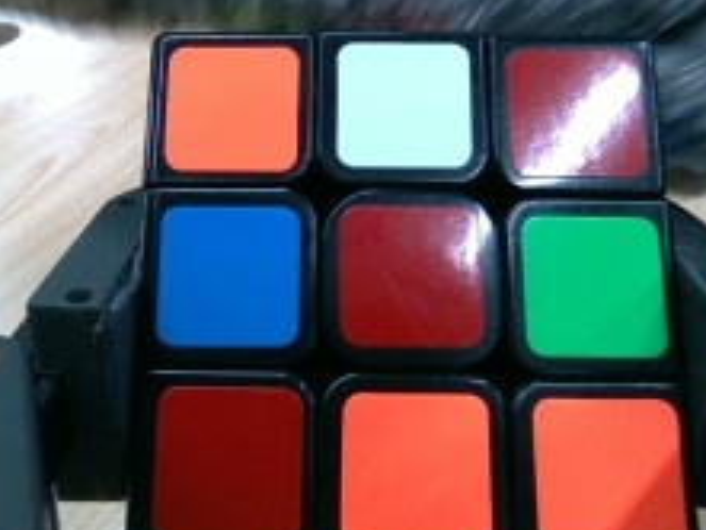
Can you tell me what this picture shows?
A close-up of a scrambled puzzle cube with coloured square stickers, held between dark gripper parts above a pale wood-grain surface.
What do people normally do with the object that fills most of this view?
Twist it to solve a colour-matching puzzle
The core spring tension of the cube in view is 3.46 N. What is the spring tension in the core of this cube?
3.46 N
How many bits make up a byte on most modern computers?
Eight
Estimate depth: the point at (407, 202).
approximately 83 millimetres
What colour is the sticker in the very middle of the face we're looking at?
Dark red
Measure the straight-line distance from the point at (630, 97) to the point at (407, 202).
approximately 31 millimetres
